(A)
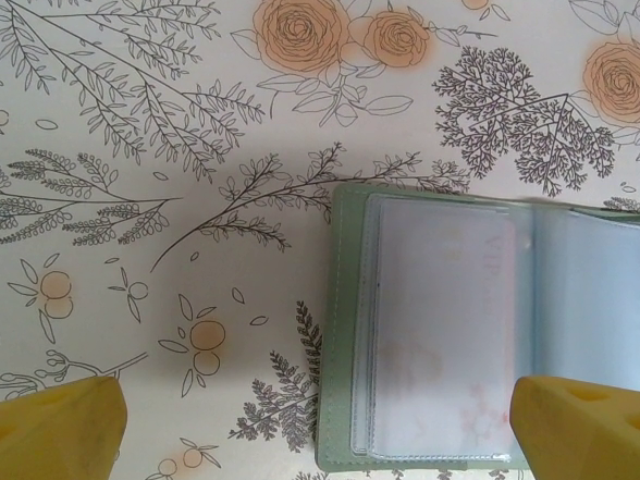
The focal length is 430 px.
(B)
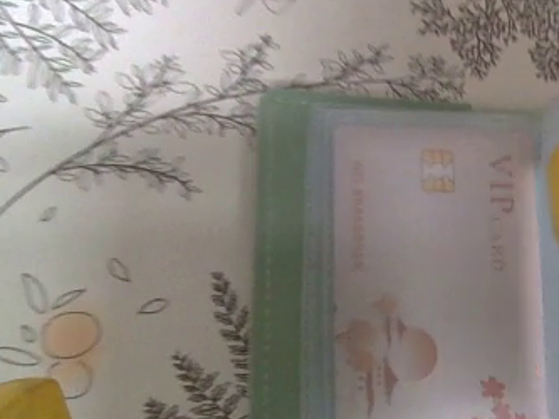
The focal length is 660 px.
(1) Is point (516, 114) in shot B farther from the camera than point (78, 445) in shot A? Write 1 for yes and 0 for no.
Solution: 1
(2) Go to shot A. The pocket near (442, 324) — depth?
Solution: About 158 millimeters.
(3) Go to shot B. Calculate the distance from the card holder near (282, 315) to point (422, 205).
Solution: About 44 millimeters.
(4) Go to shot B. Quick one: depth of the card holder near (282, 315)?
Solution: About 165 millimeters.
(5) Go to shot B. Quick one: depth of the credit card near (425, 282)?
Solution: About 161 millimeters.
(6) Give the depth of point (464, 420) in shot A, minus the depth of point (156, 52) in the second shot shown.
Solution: -23 millimeters.
